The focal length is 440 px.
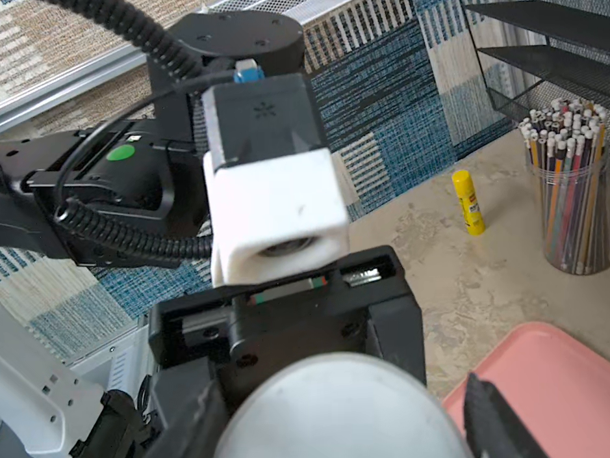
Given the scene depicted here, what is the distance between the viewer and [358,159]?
0.799 m

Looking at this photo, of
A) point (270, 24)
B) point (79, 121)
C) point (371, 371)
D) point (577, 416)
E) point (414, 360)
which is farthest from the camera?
point (79, 121)

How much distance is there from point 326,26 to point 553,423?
1.870 ft

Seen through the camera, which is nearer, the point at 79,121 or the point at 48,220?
the point at 48,220

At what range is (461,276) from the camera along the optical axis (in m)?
0.595

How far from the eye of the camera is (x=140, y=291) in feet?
2.753

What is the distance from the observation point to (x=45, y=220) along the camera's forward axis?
0.268m

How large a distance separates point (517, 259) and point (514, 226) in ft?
0.189

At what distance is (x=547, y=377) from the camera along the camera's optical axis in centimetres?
45.6

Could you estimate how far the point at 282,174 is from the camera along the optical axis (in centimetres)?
11.7

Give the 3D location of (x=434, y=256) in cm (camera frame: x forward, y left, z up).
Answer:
(64.4, -19.4, -3.5)

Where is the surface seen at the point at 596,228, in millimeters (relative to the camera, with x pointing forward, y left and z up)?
(475, -334, 2)

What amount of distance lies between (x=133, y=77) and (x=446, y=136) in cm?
55.5

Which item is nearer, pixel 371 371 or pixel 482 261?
pixel 371 371

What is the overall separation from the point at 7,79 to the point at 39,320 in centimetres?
39.2

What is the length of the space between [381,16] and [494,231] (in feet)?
1.202

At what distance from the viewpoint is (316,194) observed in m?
0.116

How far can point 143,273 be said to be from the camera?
823 millimetres

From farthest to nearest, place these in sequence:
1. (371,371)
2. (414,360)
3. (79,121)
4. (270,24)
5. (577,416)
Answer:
(79,121)
(577,416)
(270,24)
(414,360)
(371,371)

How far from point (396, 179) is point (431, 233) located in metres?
0.189

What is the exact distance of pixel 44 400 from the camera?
464 mm

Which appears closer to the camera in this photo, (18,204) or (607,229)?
(18,204)

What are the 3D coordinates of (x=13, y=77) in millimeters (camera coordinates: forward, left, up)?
(620, 398, 198)
